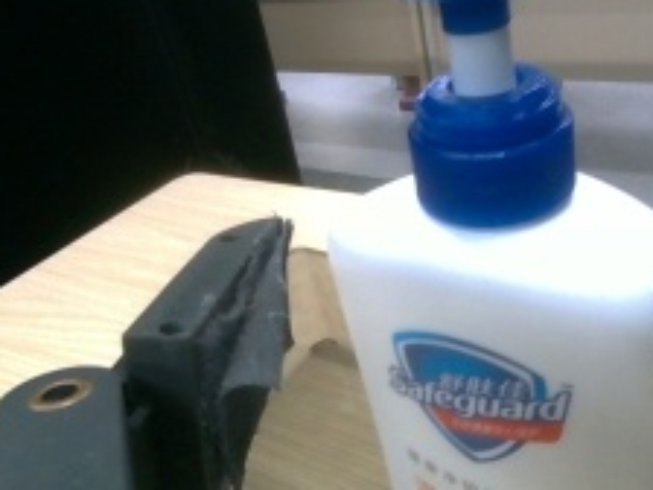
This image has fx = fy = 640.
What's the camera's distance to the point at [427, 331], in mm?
about 148 millimeters

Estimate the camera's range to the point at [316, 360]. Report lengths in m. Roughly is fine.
about 0.43 meters

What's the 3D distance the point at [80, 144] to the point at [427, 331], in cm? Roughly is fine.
about 151 centimeters

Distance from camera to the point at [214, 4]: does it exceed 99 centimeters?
yes

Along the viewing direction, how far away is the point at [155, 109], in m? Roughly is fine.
about 1.64 meters

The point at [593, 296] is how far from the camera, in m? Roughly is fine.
about 0.12 meters

